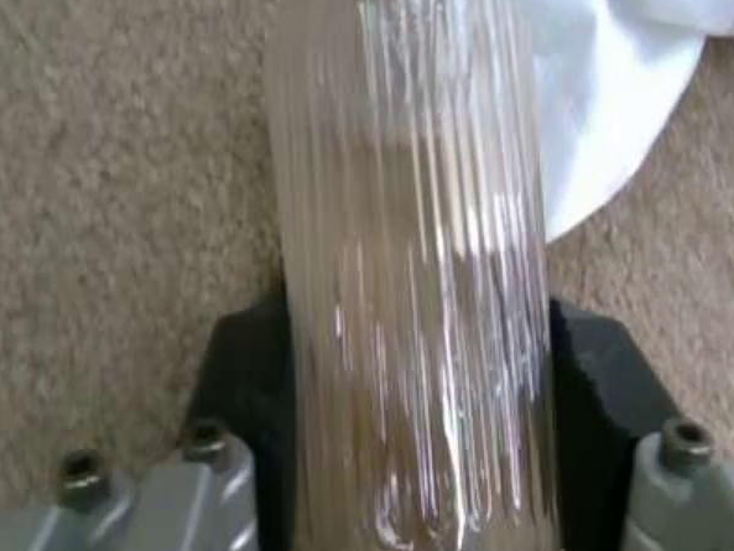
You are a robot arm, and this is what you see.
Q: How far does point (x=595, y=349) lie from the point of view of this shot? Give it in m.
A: 0.101 meters
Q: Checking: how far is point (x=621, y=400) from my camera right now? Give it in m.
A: 0.091 meters
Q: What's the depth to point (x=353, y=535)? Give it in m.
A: 0.095 meters
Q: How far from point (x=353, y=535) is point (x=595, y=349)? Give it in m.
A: 0.047 meters
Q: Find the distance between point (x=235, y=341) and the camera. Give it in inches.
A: 4.1 inches
